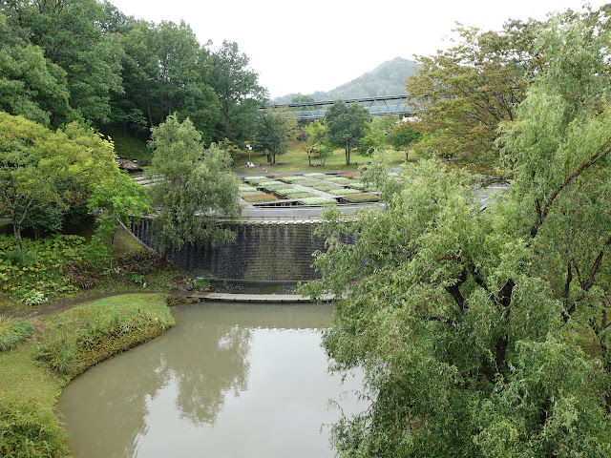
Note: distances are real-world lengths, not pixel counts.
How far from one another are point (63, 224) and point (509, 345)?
25.4 meters

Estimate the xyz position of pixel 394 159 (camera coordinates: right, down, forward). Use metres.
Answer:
(11.65, -9.03, 55.59)

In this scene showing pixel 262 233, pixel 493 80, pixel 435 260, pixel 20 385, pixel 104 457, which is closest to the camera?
pixel 435 260

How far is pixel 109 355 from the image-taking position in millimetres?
17766

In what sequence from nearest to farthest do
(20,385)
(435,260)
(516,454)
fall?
(516,454) → (435,260) → (20,385)

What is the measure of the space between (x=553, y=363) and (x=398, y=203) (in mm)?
4274

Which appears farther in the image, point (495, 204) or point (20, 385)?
point (20, 385)

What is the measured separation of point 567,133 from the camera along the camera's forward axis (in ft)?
27.2

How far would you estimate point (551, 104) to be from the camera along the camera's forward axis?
27.7ft

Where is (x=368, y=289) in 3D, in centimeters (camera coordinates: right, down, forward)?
(140, 136, 953)

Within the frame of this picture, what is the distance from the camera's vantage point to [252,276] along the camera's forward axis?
25938 mm

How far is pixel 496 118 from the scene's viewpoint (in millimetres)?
20891

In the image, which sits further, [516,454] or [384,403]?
[384,403]

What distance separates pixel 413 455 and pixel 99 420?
35.3ft

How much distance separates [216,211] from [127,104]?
2989 centimetres

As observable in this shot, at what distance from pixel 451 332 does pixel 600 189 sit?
4032 mm

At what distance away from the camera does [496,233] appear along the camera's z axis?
845 cm

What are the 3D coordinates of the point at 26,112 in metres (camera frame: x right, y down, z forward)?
(-16.96, -7.10, 25.88)

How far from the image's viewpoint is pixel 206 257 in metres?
26.0

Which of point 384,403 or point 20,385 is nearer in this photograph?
point 384,403

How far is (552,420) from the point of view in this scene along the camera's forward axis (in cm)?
636

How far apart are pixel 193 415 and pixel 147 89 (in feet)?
134

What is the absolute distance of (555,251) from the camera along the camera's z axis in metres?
8.59
